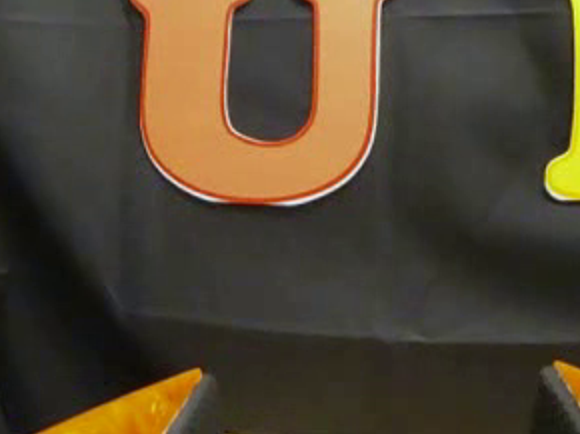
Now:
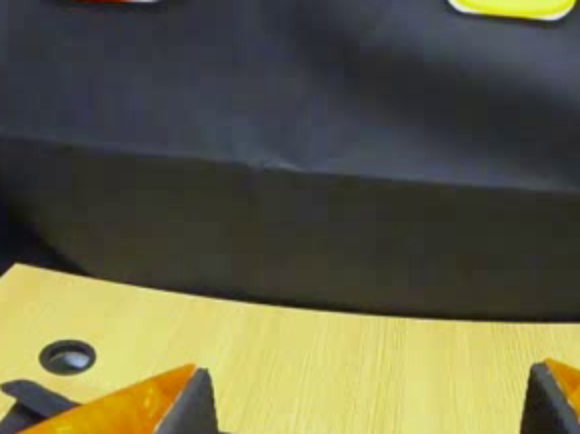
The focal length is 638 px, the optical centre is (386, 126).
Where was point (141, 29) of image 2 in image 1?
[283, 227]
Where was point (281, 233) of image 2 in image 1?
[415, 395]
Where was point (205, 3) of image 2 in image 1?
[339, 204]
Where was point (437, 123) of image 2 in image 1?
[548, 292]
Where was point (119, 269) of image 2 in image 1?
[265, 429]
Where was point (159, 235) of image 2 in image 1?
[302, 401]
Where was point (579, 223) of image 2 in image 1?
out of view
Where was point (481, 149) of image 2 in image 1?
out of view
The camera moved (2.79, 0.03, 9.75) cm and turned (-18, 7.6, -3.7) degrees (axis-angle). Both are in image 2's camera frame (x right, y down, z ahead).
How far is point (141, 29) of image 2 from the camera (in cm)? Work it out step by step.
Same point in image 1: (283, 227)
Lens distortion: too large to triangulate
Depth by eye ~ 52.6 cm
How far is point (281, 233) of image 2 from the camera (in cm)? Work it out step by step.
Same point in image 1: (415, 395)
Lens distortion: too large to triangulate
Depth by eye ~ 58.3 cm
